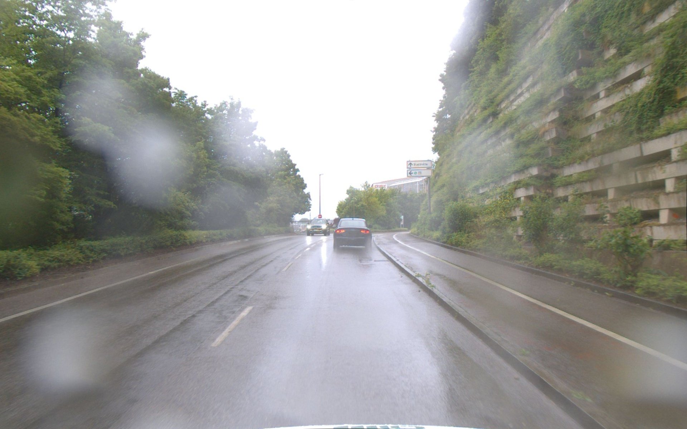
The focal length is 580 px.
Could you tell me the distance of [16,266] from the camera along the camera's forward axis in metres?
11.2

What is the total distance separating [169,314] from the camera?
8983 mm

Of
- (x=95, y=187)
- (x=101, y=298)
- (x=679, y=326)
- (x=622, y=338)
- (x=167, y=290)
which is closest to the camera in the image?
(x=622, y=338)

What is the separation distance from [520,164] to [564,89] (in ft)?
8.81

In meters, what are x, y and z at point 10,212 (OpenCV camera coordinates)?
(-8.04, 0.05, 13.73)

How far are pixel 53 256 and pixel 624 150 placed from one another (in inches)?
528

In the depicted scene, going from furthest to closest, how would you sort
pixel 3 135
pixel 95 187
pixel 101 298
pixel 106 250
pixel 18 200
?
pixel 95 187 > pixel 106 250 > pixel 3 135 > pixel 18 200 > pixel 101 298

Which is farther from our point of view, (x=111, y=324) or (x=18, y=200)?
(x=18, y=200)

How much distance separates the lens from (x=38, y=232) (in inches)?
582

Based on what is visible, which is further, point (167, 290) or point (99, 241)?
point (99, 241)

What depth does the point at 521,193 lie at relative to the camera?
18.9m

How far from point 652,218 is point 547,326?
21.7ft

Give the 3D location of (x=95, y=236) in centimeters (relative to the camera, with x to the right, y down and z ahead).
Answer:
(-806, 76, 1835)

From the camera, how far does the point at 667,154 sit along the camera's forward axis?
12306 mm

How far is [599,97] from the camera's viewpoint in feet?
56.5

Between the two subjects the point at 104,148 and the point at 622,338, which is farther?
the point at 104,148

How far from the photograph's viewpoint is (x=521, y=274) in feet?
43.1

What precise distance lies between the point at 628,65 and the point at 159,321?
13156 mm

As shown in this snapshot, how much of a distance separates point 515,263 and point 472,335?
7.72 metres

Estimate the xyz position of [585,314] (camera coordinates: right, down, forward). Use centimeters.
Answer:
(332, 139, 812)

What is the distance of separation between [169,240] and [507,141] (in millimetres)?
13682

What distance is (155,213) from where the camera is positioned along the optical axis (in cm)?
2329

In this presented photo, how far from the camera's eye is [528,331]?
23.1ft
